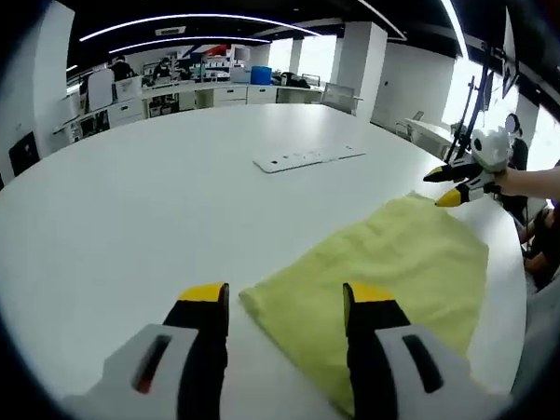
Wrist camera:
Prompt: What is the distance between the camera and the point at 379,69 in centimeters? Reply in plain English.
Response: The point at 379,69 has a depth from the camera of 302.8 cm.

Prompt: Let me check the distance from the point at 298,343 to the point at 146,77. I need it in centimeters. Reply in plain English.
Response: From the point at 298,343 to the point at 146,77 it is 624.8 cm.

Prompt: From the camera's point of view, is the point at 406,109 more than 260 cm away? True or false?
Response: true

Prompt: Verify: the point at 146,77 has smaller depth from the camera than the point at 268,263. True or false?
Response: false

Prompt: Let me know the depth of the point at 322,264. I need it in centimeters. Reply in plain English.
Response: The depth of the point at 322,264 is 19.1 cm.

Prompt: I need the actual distance from the point at 268,263 to the point at 239,312, not the on-screen one. I need it in centimeters. Reply in plain English.
Response: distance from the point at 268,263 to the point at 239,312 is roughly 6.1 cm

